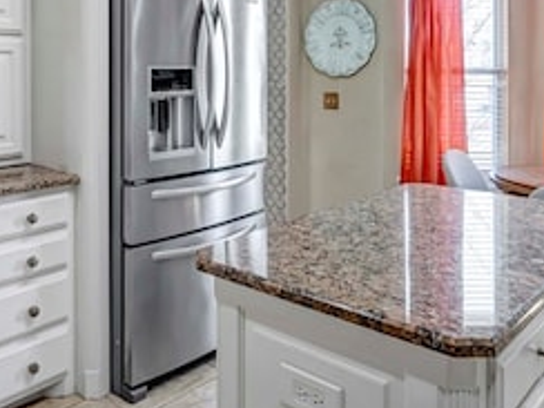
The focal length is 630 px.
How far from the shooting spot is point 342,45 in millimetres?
4540

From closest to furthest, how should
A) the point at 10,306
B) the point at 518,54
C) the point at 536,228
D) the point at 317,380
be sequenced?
the point at 317,380 → the point at 536,228 → the point at 10,306 → the point at 518,54

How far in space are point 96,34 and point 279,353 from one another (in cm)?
150

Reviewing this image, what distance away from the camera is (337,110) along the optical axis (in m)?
4.69

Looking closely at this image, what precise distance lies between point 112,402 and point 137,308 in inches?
14.9

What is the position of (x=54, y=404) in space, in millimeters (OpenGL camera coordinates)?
(-878, -785, -2576)

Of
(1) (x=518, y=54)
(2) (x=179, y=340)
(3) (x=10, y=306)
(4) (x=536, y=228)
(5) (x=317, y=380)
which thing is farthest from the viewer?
(1) (x=518, y=54)

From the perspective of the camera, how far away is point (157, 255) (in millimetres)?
2639

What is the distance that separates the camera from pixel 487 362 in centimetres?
121

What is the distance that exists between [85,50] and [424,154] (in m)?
2.78

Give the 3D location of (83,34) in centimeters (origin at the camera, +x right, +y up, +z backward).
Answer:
(-73, 66, -231)

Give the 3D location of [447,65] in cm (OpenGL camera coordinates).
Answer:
(114, 95, -439)

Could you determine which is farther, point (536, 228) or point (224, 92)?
point (224, 92)

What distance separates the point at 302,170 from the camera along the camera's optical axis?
4.87m

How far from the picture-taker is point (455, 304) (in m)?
1.27

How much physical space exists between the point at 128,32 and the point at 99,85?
0.79 ft

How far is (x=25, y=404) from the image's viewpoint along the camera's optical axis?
2551mm

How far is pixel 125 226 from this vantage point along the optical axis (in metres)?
2.52

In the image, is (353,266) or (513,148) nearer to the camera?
(353,266)

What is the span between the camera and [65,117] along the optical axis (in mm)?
2460

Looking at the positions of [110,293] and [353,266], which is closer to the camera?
[353,266]

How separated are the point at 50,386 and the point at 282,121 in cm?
270

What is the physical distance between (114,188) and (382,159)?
8.13ft
